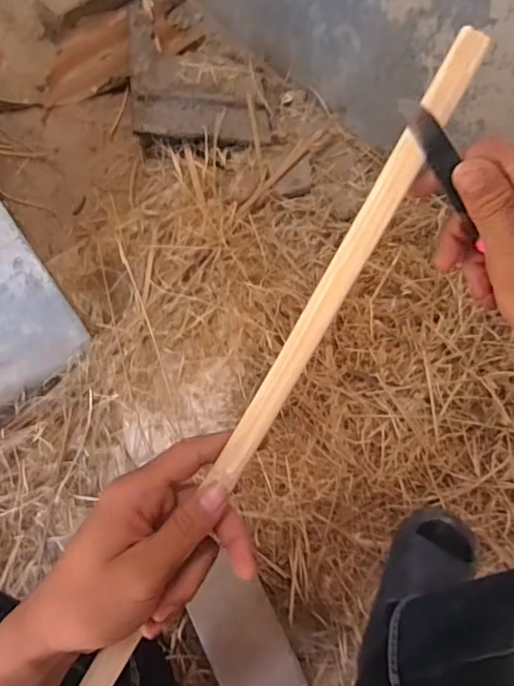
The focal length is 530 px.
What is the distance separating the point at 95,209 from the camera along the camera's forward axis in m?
1.082

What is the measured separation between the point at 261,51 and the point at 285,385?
3.842 feet

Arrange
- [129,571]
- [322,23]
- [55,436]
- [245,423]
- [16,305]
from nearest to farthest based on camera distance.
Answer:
1. [129,571]
2. [245,423]
3. [16,305]
4. [55,436]
5. [322,23]

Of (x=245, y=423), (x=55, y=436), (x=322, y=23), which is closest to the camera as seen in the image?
(x=245, y=423)

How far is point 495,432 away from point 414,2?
690 mm

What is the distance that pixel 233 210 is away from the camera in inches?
40.52

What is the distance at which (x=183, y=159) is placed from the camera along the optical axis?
1.110m

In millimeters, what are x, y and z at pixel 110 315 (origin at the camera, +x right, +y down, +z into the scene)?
(-268, -48, 974)

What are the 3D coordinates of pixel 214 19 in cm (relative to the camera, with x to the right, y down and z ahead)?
(-10.3, -76.1, 130.7)

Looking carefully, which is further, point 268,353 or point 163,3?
point 163,3

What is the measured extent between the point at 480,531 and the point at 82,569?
687 millimetres

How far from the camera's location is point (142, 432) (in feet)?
2.926

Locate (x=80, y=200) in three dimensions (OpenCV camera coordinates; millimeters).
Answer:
(-359, -286, 1092)

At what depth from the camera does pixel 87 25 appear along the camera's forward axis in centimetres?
126.9

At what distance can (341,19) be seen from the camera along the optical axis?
1.023 meters

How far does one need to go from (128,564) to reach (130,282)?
758 mm

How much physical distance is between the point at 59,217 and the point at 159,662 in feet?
2.707

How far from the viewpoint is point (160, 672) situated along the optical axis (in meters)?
0.662

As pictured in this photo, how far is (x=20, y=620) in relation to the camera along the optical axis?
10.75 inches

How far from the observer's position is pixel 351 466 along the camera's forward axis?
32.55 inches

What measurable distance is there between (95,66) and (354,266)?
116.2 centimetres

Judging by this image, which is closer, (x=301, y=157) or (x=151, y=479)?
(x=151, y=479)
